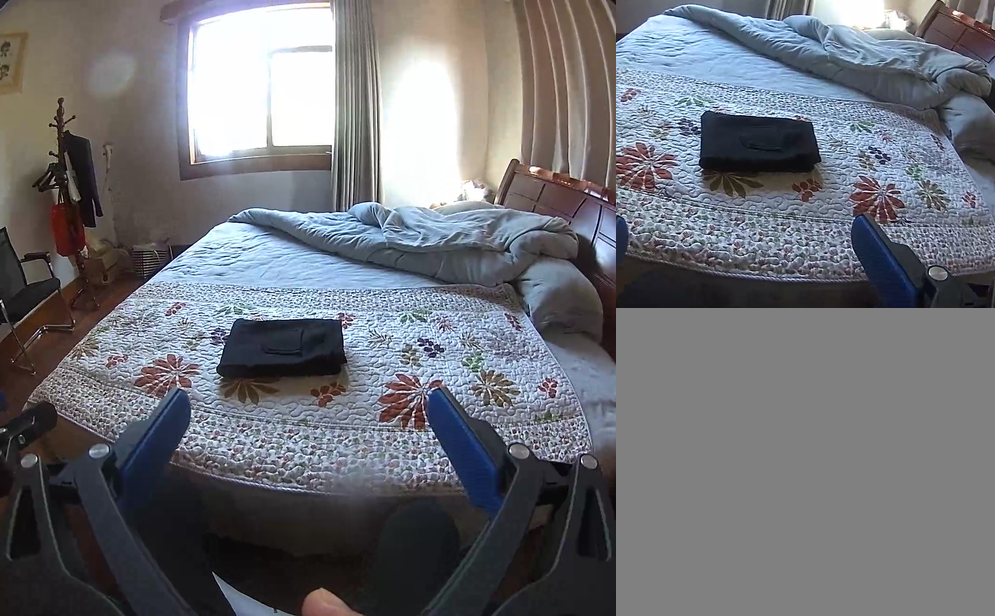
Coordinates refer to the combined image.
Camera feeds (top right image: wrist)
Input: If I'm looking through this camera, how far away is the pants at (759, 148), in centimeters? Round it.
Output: 70 cm
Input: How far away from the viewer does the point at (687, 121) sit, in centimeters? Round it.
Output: 76 cm
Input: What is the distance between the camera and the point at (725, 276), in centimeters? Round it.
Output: 46 cm
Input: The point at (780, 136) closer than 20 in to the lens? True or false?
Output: false
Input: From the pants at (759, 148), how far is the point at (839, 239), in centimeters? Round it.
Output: 30 cm
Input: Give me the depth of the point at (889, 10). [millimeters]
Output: 2192 mm
